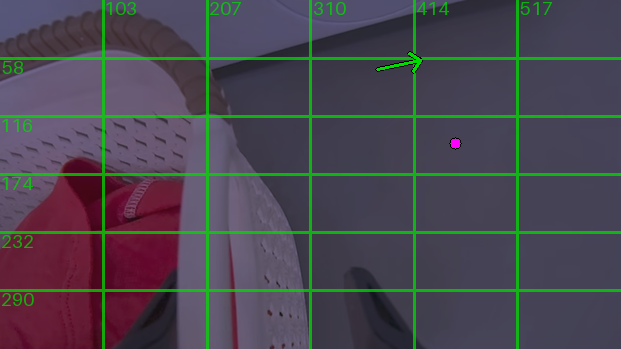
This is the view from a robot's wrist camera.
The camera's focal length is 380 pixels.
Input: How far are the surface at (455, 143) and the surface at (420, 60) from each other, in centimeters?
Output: 5.3 cm
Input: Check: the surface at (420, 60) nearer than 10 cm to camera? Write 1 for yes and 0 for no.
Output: 0
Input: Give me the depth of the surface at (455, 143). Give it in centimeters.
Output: 21.3 cm
